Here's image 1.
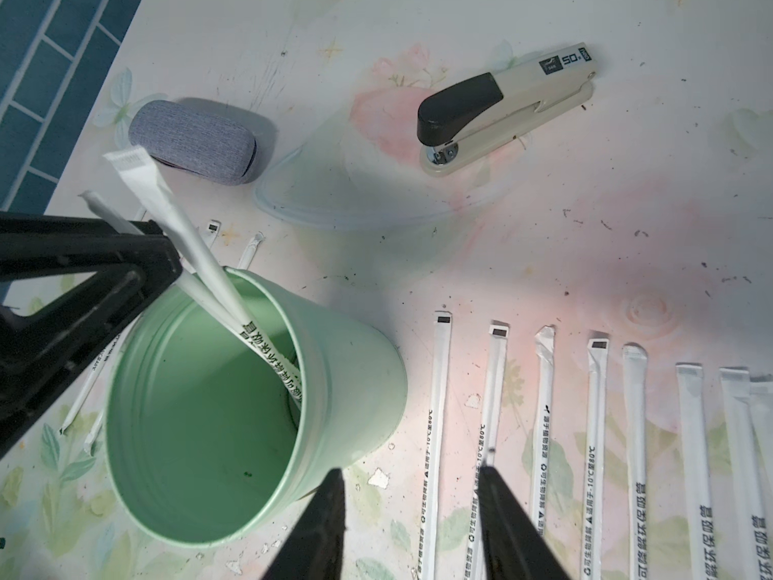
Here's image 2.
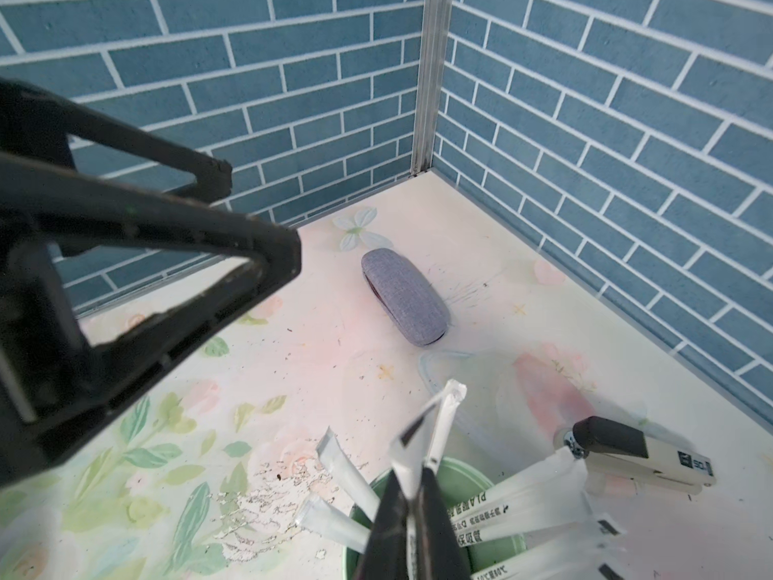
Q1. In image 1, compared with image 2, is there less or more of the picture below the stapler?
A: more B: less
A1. A: more

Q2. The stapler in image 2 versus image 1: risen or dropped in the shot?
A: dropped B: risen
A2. A: dropped

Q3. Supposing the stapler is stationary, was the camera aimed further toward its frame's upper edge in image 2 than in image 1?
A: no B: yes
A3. B: yes

